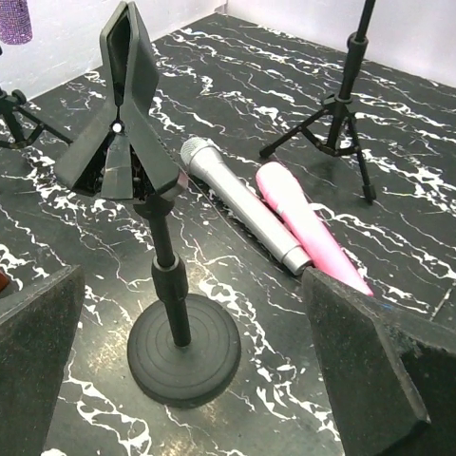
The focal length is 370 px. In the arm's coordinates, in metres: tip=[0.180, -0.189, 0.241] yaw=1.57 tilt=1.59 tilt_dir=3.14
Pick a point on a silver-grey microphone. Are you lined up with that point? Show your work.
Silver-grey microphone: at (247, 215)
Spot straight below the gripper: (203, 422)
Offset right in the image: about 0.054 m
Offset up in the image: about 0.216 m
Image right, in the arm's axes = (cos(yaw), sin(yaw)) = (cos(1.57), sin(1.57)) = (0.001, 1.000)
Image up, in the arm's axes = (-sin(yaw), cos(yaw)) = (-1.000, 0.001)
Move = offset right * image right + offset up * image up = 0.054 * (0.001, 1.000) + 0.216 * (-1.000, 0.001) = (-0.216, 0.054) m
New position = tip + move = (0.180, -0.189) + (-0.216, 0.054) = (-0.036, -0.135) m
Distance to move = sqrt((-0.216)^2 + 0.054^2) = 0.223 m
Lined up (within 0.02 m)? 0.223 >= 0.02, so no
